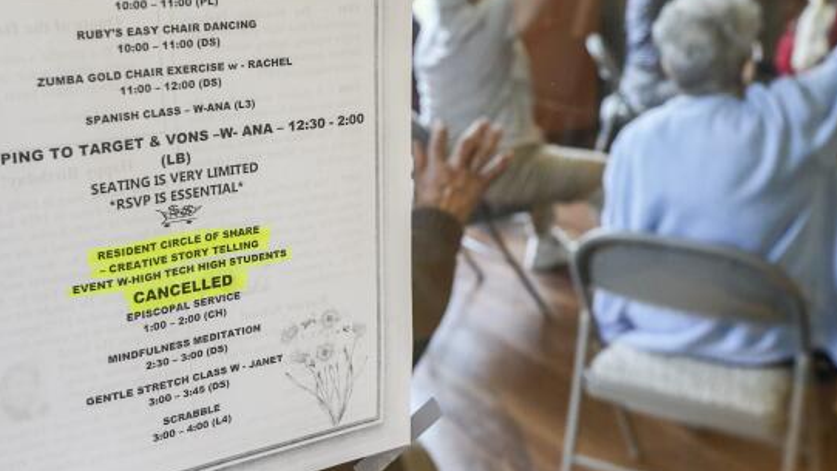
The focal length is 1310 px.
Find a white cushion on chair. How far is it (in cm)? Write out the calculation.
Location: (694, 389)
Edge pixels: (587, 371), (788, 406)
Apparent span = √((788 - 587)² + (406 - 371)²) = 204 px
True span ≈ 39.6 cm
Depth = focal length × true span / apparent span = 1310 × 39.6 / 204 = 254.3 cm
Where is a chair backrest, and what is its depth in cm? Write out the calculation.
Location: (691, 280)
Edge pixels: (573, 252), (805, 304)
Apparent span = √((805 - 573)² + (304 - 252)²) = 238 px
True span ≈ 44.6 cm
Depth = focal length × true span / apparent span = 1310 × 44.6 / 238 = 245.5 cm
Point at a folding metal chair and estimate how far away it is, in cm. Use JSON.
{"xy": [691, 376], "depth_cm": 259.5}
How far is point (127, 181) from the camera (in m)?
1.197
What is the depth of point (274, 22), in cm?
122.0
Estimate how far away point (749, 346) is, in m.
2.563
